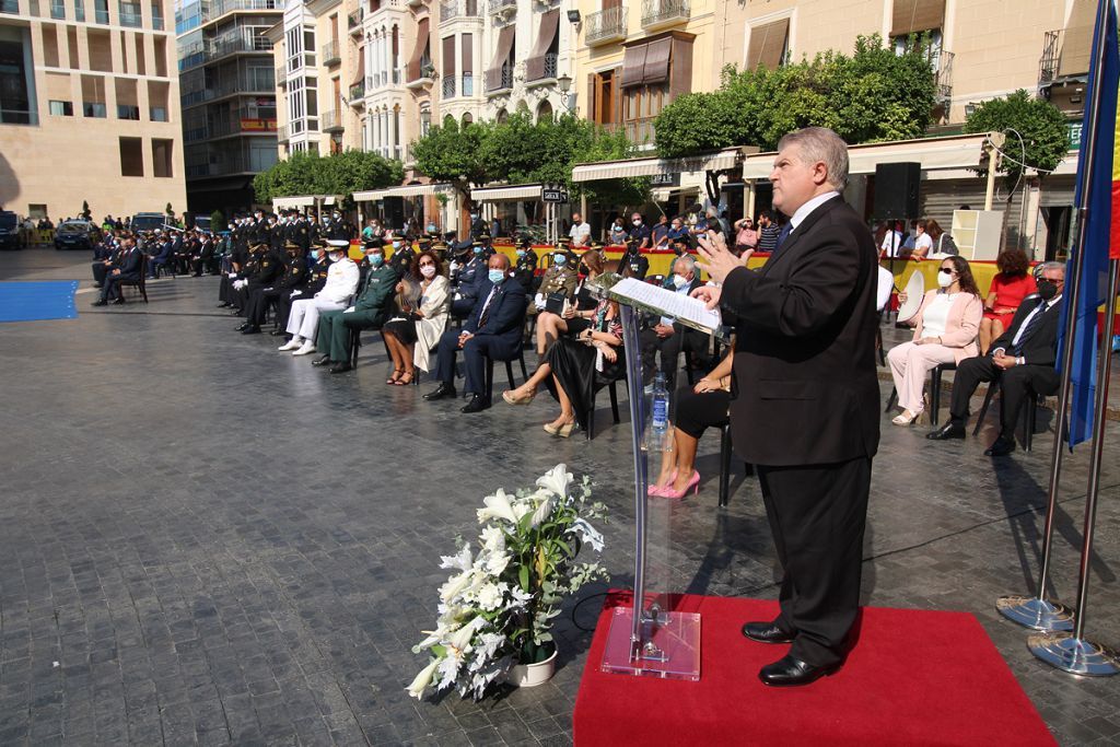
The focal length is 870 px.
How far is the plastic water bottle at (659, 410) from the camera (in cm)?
339.6
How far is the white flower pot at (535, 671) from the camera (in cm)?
341.4
